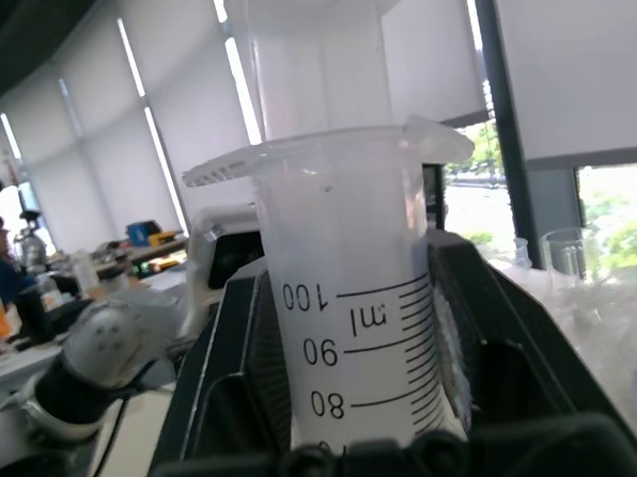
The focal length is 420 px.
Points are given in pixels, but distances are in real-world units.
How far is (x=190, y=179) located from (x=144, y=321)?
23.6cm

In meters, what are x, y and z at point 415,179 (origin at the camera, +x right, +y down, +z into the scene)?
(0.018, -0.011, 0.080)

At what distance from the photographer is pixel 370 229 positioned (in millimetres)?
76

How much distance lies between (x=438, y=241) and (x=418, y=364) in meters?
0.02

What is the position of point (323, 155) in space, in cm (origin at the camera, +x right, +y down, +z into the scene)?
(0.1, -1.5, 7.5)

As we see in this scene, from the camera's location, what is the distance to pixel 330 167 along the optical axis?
75 millimetres

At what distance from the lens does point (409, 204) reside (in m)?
0.08

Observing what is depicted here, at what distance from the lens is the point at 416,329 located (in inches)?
3.18

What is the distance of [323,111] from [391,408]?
5.8 cm

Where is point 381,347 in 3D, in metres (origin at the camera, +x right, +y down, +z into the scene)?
(0.012, 0.020, 0.079)

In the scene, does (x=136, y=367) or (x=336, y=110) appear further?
(x=136, y=367)

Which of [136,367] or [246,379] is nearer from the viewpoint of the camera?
[246,379]

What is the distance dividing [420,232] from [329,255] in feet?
0.06

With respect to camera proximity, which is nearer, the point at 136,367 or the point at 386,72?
the point at 386,72

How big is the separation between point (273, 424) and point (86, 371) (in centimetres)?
27.1

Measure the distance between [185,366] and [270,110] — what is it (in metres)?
0.05

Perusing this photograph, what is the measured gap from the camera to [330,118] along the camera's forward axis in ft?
0.26

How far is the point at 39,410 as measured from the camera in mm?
293

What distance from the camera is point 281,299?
0.264 feet

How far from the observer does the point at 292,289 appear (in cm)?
7.9

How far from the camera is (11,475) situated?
0.28 metres
